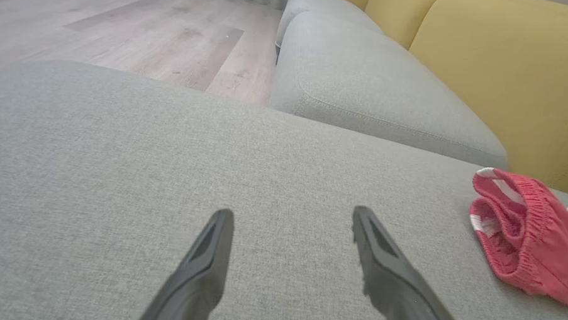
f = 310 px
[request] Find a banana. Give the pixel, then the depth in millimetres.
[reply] This photo doesn't show any banana.
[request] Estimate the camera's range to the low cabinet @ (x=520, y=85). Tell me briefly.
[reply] I'd need a view that shows the low cabinet, and this one doesn't.
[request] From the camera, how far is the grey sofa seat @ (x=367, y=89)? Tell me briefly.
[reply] Somewhere near 711 mm.
